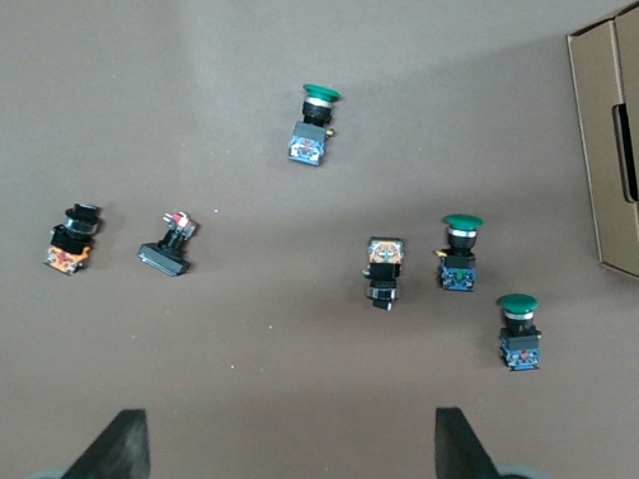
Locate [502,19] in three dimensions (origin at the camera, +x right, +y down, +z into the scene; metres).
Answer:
(0.185, -0.223, 0.496)

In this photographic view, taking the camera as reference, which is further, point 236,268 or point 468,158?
point 236,268

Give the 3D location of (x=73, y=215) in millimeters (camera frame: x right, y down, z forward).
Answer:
(-263, -26, 524)

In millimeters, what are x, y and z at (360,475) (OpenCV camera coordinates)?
(49, 288, 593)

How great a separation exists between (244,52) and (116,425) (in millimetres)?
451

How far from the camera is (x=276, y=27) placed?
1.670 feet

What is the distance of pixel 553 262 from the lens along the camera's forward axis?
1.752 feet

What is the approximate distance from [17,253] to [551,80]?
619 mm

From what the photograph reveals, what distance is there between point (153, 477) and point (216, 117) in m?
0.446

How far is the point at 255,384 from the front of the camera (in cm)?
57.8

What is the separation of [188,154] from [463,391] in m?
0.411

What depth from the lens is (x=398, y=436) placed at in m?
0.581

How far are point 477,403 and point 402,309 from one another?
0.476ft

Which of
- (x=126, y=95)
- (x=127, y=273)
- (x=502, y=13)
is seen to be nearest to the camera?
(x=502, y=13)

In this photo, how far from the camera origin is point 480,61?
1.651 feet

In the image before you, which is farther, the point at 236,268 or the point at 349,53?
the point at 236,268

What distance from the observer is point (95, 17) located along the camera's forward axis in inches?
20.35

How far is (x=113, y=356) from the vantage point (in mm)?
582

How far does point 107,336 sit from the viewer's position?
1.897ft

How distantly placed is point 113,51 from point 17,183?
186mm

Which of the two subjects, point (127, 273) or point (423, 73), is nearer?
point (423, 73)

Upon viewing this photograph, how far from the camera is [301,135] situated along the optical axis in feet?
1.648

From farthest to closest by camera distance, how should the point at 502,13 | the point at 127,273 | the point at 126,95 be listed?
the point at 127,273 > the point at 126,95 > the point at 502,13
